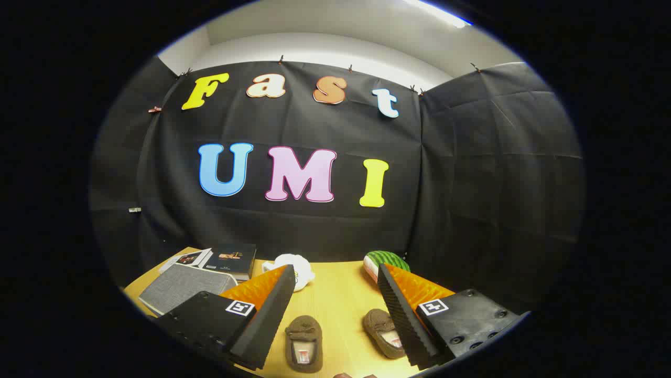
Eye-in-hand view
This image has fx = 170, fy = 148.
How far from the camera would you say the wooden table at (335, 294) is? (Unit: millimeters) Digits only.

520

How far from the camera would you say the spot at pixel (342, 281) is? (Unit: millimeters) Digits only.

622

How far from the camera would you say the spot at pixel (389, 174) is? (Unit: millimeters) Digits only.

1033

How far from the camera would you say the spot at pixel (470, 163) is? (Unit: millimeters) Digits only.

762

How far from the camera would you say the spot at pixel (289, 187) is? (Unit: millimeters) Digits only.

864

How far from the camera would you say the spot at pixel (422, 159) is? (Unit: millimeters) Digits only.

1100

